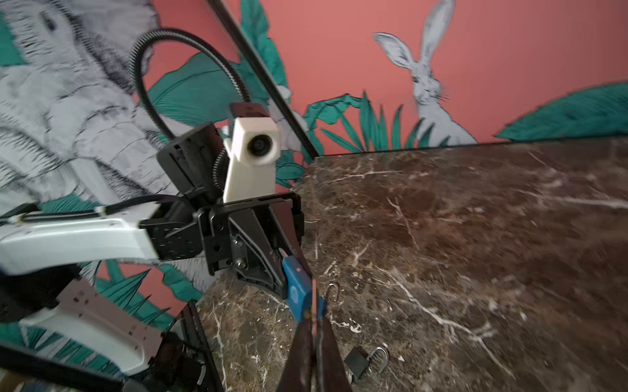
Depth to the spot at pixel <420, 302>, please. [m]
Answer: approximately 0.357 m
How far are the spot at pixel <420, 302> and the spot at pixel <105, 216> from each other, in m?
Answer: approximately 0.467 m
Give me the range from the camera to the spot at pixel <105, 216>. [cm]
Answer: approximately 28.1 cm
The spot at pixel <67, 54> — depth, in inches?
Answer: approximately 21.4 in
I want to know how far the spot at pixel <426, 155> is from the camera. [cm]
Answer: approximately 57.5 cm
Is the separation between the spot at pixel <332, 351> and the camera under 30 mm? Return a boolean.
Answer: false
